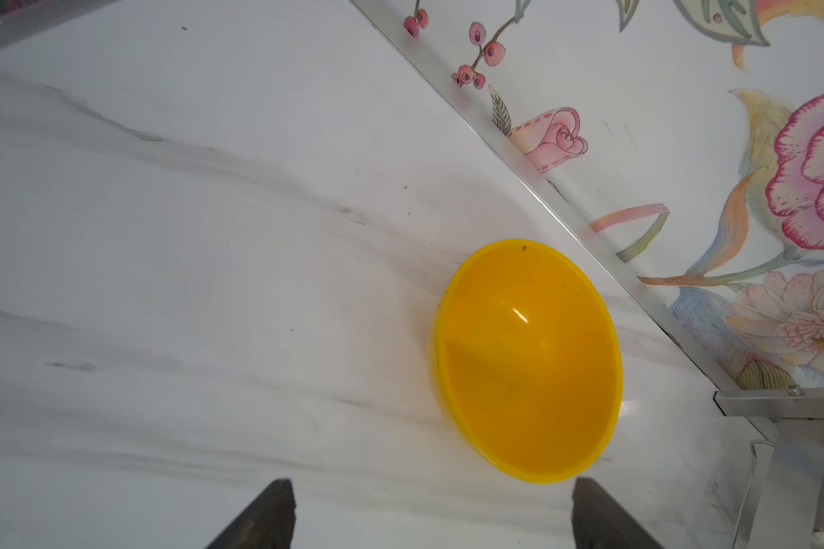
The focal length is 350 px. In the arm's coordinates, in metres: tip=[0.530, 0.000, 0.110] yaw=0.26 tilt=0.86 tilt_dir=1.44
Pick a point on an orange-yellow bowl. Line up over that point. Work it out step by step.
Orange-yellow bowl: at (530, 360)
Where the gripper would land: (352, 465)
Error right in the picture ≈ 0.102 m
Error up in the picture ≈ 0.054 m
Picture right, in the arm's axes = (cos(yaw), sin(yaw)) = (cos(0.26), sin(0.26)) = (0.966, 0.257)
Picture up, in the arm's axes = (-sin(yaw), cos(yaw)) = (-0.257, 0.966)
Move = error right · picture right + error up · picture up = 0.102 · (0.966, 0.257) + 0.054 · (-0.257, 0.966) = (0.085, 0.078) m
Goal = tip + move = (0.530, 0.000) + (0.085, 0.078) = (0.615, 0.078) m
Distance to move = √(0.085² + 0.078²) = 0.115 m
Lined up before moving (within 0.02 m)? 0.115 ≥ 0.02, so no
